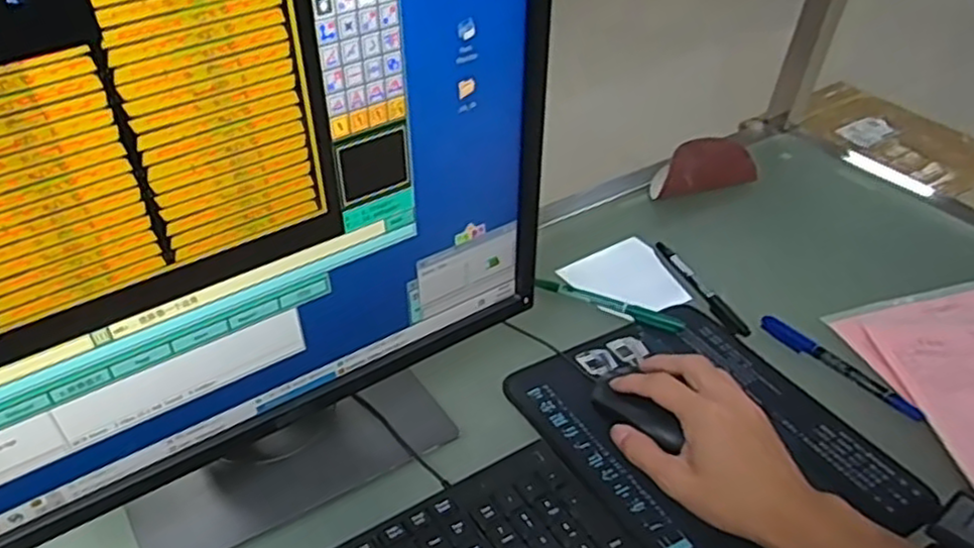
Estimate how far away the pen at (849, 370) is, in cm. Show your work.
Edges: (760, 319), (925, 421)
Physical span parallel to the image plane ~ 15.7 cm
Apparent span = sqrt((925 - 760)**2 + (421 - 319)**2) = 194 px
Focal length ~ 700 px
Distance from the camera = focal length * physical span / apparent span = 700 * 15.7 / 194 = 56.6 cm
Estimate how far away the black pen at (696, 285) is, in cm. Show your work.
Edges: (655, 244), (747, 336)
Physical span parallel to the image plane ~ 11.9 cm
Apparent span = sqrt((747 - 655)**2 + (336 - 244)**2) = 130 px
Distance from the camera = focal length * physical span / apparent span = 700 * 11.9 / 130 = 64.1 cm
